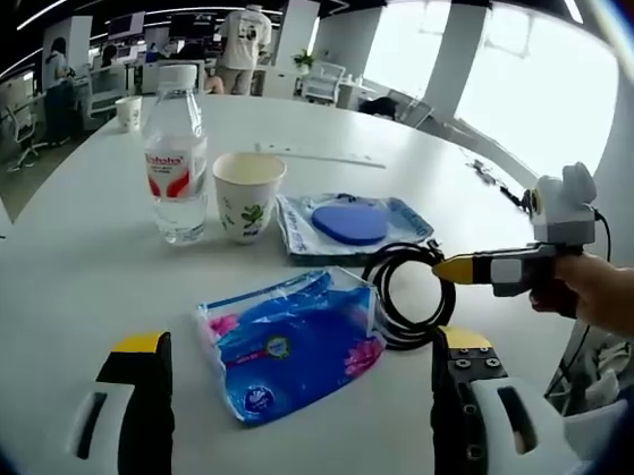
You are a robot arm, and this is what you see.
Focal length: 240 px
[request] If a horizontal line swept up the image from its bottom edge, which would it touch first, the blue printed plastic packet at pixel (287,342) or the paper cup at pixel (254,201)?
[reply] the blue printed plastic packet
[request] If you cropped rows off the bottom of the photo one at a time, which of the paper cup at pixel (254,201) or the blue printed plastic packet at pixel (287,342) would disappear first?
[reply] the blue printed plastic packet
